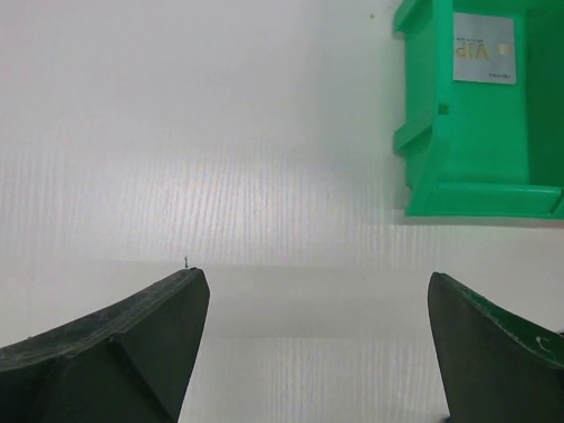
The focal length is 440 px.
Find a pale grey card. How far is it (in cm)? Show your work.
Pixel: (484, 49)
Opposite edges: (484, 16), (484, 82)
Size in pixels = 82 - 16 = 66 px
Real size ≈ 5.2 cm
Depth = focal length * real size / size in pixels = 440 * 5.2 / 66 = 34.7 cm
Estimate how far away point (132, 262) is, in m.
0.284
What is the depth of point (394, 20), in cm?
32.1
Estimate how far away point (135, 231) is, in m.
0.285
